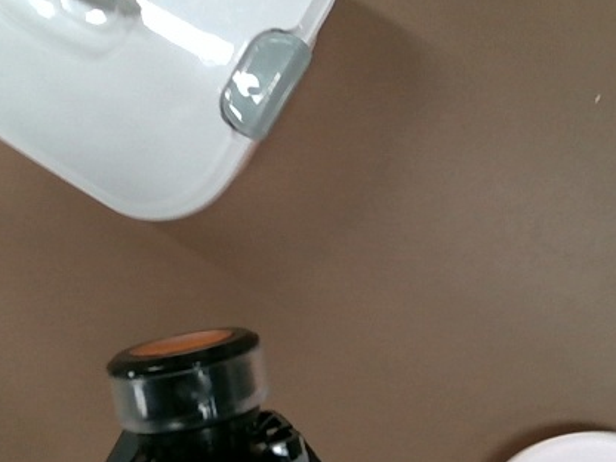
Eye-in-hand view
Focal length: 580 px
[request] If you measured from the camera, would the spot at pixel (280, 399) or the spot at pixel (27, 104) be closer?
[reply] spot at pixel (27, 104)
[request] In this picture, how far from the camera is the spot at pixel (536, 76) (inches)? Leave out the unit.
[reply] 19.0
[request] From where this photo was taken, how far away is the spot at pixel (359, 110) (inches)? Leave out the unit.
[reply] 19.6
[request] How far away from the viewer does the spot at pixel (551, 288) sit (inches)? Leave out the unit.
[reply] 19.2
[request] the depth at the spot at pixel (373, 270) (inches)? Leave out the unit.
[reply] 19.8
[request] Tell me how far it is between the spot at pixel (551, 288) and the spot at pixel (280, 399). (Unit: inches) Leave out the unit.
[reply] 9.8
